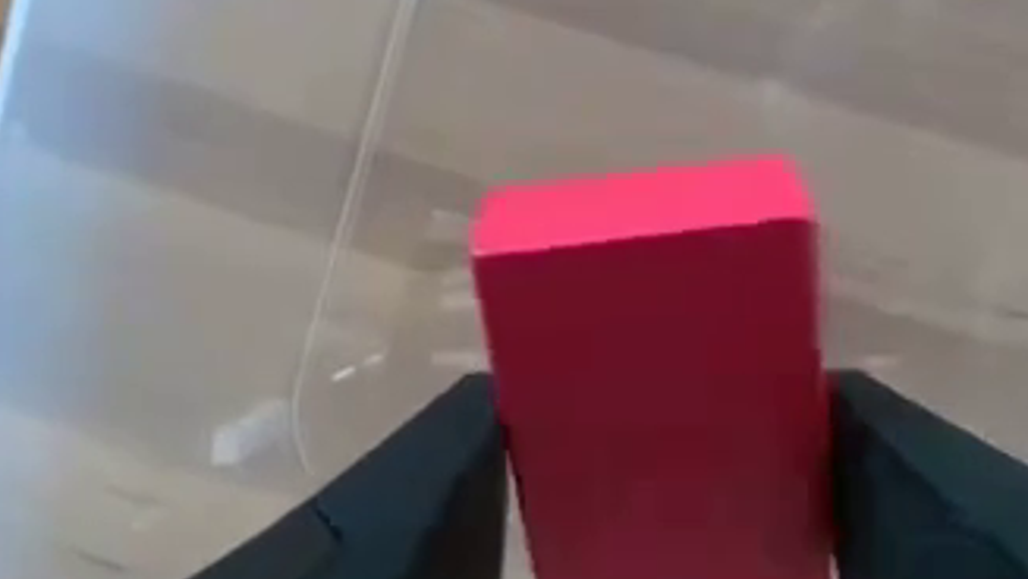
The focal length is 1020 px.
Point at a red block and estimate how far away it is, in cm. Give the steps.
Position in the image: (658, 426)
Edges: (512, 467), (828, 428)
Size in pixels = √((828 - 512)² + (467 - 428)²) = 318 px
True size ≈ 2.9 cm
Depth = focal length · true size / size in pixels = 1020 · 2.9 / 318 = 9.3 cm
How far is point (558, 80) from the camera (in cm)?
16.4
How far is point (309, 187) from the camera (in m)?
0.17
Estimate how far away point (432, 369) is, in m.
0.17
